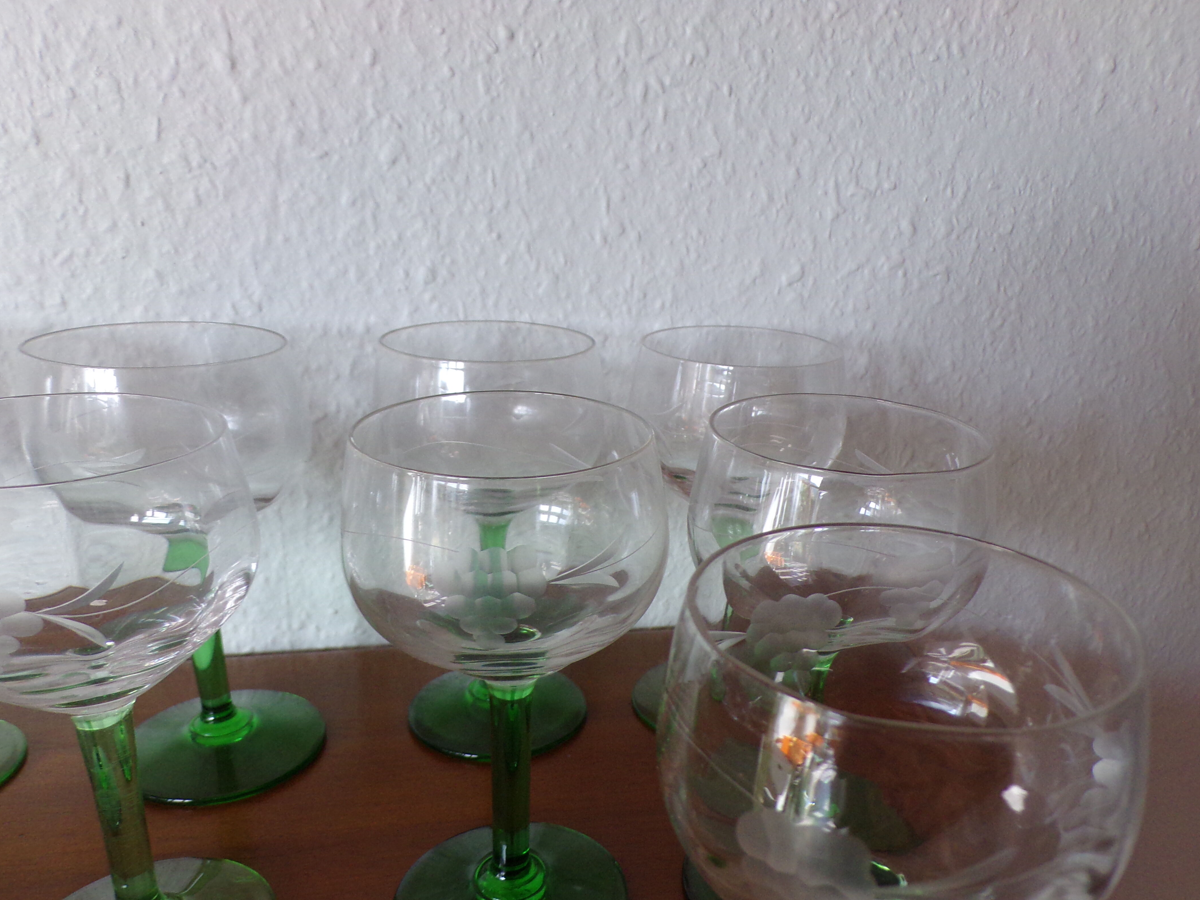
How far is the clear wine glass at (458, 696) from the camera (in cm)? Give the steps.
Opposite edges: (483, 321), (483, 762)
True size: about 15.2 cm
Size in pixels = 762 - 321 = 441 px
Focal length: about 1010 px
Depth = focal length * true size / size in pixels = 1010 * 15.2 / 441 = 34.8 cm
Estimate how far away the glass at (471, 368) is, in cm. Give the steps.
Opposite edges: (482, 320), (482, 762)
True size: about 15.2 cm
Size in pixels = 762 - 320 = 442 px
Depth = focal length * true size / size in pixels = 1010 * 15.2 / 442 = 34.7 cm
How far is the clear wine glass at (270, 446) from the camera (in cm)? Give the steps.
Opposite edges: (140, 321), (270, 789)
True size: about 15.3 cm
Size in pixels = sqrt((270 - 140)^2 + (789 - 321)^2) = 486 px
Depth = focal length * true size / size in pixels = 1010 * 15.3 / 486 = 31.8 cm
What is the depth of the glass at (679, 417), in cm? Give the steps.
Opposite edges: (837, 348), (636, 711)
True size: about 14.8 cm
Size in pixels = sqrt((837 - 636)^2 + (711 - 348)^2) = 415 px
Depth = focal length * true size / size in pixels = 1010 * 14.8 / 415 = 36.0 cm
